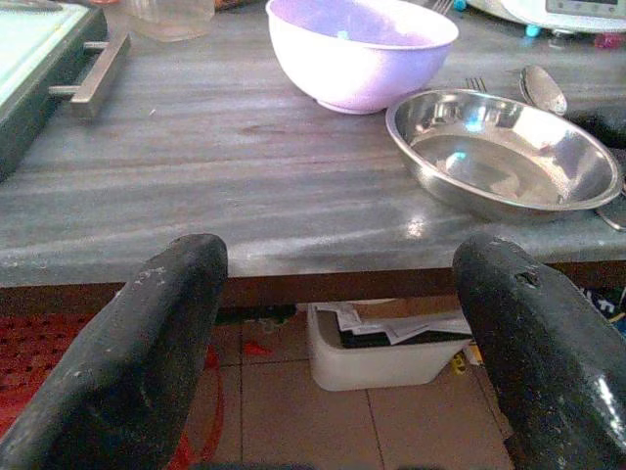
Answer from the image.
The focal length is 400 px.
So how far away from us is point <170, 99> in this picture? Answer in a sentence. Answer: In this image, the depth of point <170, 99> is roughly 28.5 centimeters.
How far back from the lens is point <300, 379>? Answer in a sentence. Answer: The photo places point <300, 379> at a depth of 85.3 centimeters.
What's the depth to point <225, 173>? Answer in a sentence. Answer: The range from the camera to point <225, 173> is 22.5 centimeters.
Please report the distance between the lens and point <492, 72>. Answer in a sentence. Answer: From the lens, point <492, 72> is about 40.0 centimeters away.
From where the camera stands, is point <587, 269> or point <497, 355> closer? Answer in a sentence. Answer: Out of point <587, 269> and point <497, 355>, closest to the camera is point <497, 355>.
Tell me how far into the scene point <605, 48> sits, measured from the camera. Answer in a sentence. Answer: The photo places point <605, 48> at a depth of 52.2 centimeters.
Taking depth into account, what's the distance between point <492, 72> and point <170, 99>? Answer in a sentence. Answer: The 3D distance between point <492, 72> and point <170, 99> comes to 31.9 centimeters.
